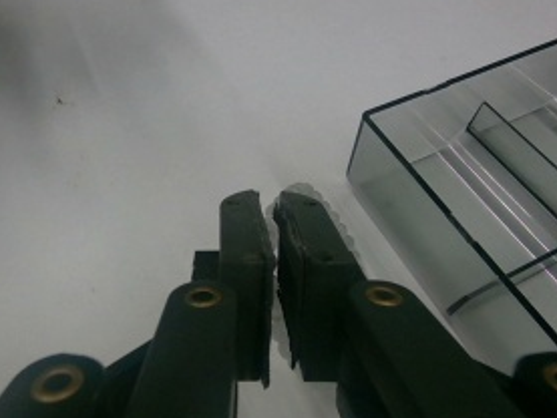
What's the camera's distance to the box at (531, 212)? Give it in mm. Answer in JSON. -> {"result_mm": 181}
Relative to the camera, is the surface at (1, 103) nearer than the surface at (543, 304)? Answer in JSON. -> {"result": false}
Find the real distance, not the image one, between the box at (531, 212) and the surface at (300, 320). Give it in mm. Answer in JSON. -> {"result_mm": 140}
Where along the depth axis is the surface at (137, 193), counting from the camera? Give it in mm. Answer in JSON. -> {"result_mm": 177}
Which one's further back, the surface at (481, 284) or the surface at (300, 320)? Answer in JSON. -> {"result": "surface at (481, 284)"}
Looking at this photo, what's the depth of the surface at (439, 244)? Give it in mm. Answer in JSON. -> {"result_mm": 141}
distance from camera to the surface at (113, 13)? Give it in mm. Answer in JSON. -> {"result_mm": 240}
